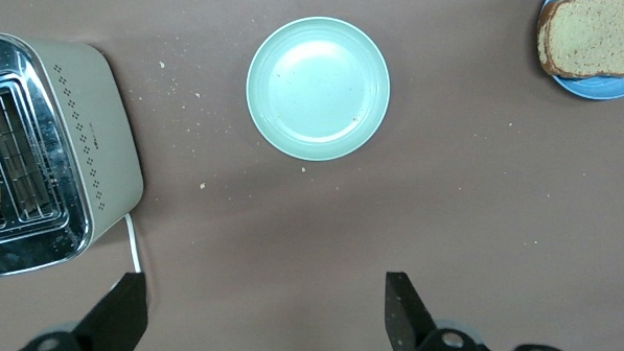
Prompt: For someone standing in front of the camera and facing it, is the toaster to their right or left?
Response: right

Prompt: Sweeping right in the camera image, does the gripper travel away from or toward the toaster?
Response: away from

